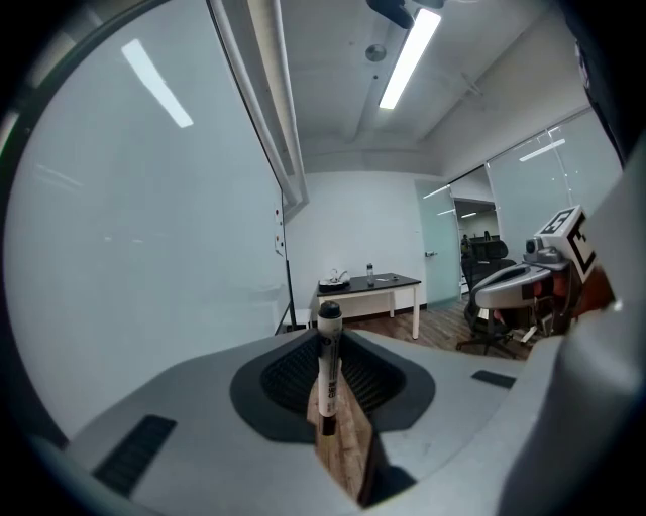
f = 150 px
Q1. the depth at the spot at [458, 248] in m? Reply in plain English.
A1. Its depth is about 2.44 m.

Q2. Is the separation between the black cap at [330, 310] and the camera under 0.2 m? (yes/no)
If something is missing from the image, reply "None".
A2. yes

Q3. What distance separates the spot at [386, 334] from the spot at [357, 356] in m? Reply in plain English.
A3. My estimate is 2.23 m.

